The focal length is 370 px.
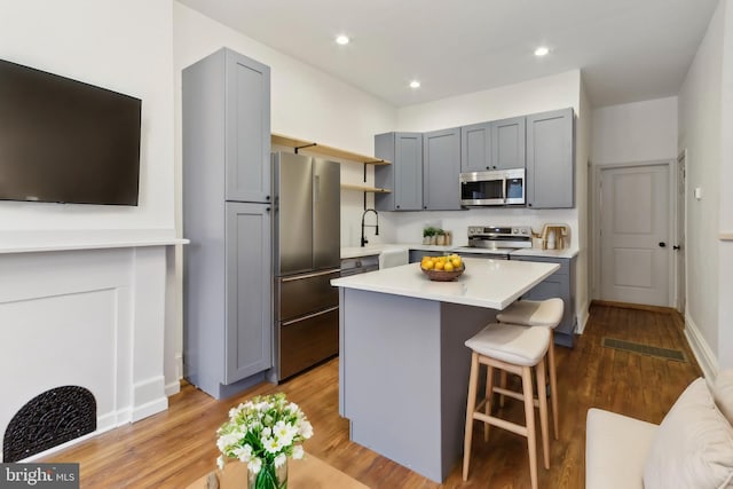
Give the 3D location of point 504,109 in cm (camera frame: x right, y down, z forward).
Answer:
(168, -164, 455)

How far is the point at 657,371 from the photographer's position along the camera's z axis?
313cm

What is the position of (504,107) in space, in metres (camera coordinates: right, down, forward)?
(1.68, -1.67, 4.55)

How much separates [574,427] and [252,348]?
86.2 inches

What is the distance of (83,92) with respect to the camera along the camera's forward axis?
6.72ft

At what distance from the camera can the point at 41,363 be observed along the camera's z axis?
2008 millimetres

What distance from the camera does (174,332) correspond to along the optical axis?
2.79 m

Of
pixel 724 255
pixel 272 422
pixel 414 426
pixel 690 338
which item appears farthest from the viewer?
pixel 690 338

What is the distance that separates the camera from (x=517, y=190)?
4.20 m

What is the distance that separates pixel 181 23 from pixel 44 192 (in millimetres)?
1714

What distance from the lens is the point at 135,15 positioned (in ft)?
7.62

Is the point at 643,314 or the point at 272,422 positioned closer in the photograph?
the point at 272,422

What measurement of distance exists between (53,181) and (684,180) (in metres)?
5.96

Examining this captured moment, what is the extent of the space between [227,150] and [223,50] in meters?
0.67

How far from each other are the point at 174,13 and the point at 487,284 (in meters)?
2.97

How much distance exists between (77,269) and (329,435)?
5.65ft

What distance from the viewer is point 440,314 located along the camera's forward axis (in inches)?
70.3

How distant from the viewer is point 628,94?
4879mm

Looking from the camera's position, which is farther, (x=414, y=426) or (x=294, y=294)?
(x=294, y=294)

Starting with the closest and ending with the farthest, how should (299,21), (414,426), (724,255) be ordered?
1. (414,426)
2. (724,255)
3. (299,21)

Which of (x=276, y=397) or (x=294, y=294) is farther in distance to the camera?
(x=294, y=294)

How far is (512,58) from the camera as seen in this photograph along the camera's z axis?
377cm

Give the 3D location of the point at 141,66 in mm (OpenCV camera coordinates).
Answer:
(-1418, -1119, 2357)
